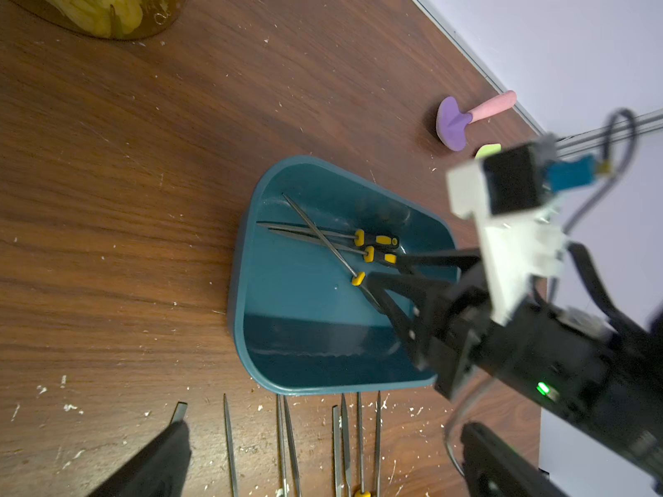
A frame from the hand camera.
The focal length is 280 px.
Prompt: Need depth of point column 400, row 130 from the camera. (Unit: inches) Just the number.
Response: 15.5

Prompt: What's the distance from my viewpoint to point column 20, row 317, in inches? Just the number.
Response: 6.5

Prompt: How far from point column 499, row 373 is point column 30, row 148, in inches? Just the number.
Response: 12.6

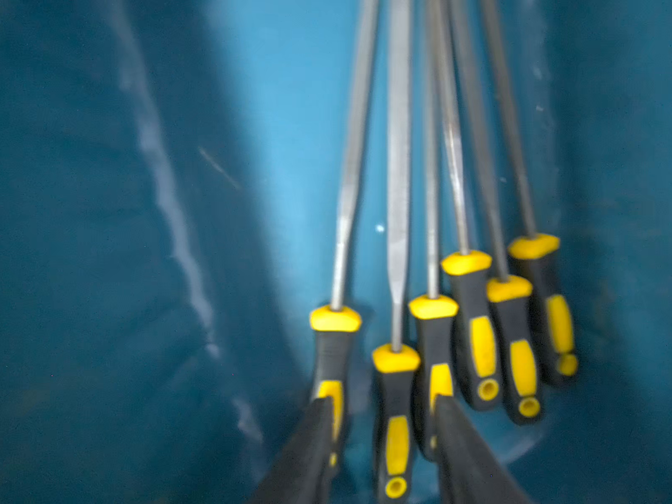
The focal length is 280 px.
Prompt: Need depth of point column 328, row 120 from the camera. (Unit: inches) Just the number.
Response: 4.0

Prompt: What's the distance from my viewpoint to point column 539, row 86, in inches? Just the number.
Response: 3.9

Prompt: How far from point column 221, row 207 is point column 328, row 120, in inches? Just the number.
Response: 1.9

